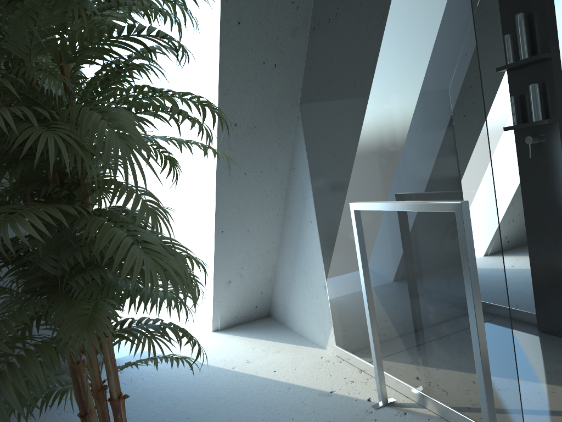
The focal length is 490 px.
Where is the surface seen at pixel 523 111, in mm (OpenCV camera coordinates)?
(1199, -492, 2402)

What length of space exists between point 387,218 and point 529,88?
100 cm

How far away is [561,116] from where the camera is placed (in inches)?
88.6

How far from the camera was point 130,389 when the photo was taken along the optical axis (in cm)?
263

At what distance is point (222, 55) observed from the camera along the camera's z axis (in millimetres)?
2209

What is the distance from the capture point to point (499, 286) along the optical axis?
1.50 metres

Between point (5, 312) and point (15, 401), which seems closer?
point (15, 401)

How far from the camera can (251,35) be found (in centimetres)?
221

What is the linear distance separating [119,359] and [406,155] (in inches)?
92.0

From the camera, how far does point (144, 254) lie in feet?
3.32

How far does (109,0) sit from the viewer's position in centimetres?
136

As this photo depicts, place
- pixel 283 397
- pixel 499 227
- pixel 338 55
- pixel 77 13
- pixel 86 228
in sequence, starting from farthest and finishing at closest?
pixel 283 397
pixel 338 55
pixel 499 227
pixel 77 13
pixel 86 228

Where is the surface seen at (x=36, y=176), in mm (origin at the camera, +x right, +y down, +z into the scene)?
(-657, -92, 1308)

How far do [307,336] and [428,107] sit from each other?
5.81ft

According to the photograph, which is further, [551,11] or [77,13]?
[551,11]

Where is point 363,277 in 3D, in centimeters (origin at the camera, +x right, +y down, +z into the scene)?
(34, 27, 199)

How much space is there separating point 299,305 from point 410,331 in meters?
1.12

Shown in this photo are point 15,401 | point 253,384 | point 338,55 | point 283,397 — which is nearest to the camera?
point 15,401

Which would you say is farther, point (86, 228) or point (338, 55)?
point (338, 55)

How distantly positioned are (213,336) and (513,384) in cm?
218

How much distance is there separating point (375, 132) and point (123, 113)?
3.88ft

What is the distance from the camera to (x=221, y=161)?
2.56 metres

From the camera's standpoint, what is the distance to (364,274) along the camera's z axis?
6.52 feet
